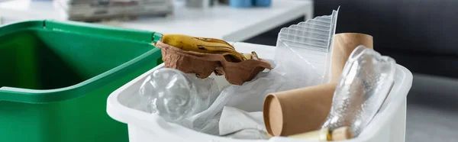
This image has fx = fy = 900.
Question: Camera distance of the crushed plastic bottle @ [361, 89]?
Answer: Approximately 4.8 feet.

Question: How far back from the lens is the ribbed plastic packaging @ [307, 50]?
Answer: It's roughly 5.6 feet from the lens.

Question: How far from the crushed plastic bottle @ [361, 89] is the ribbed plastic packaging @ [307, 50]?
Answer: Best guess: 0.8 feet.

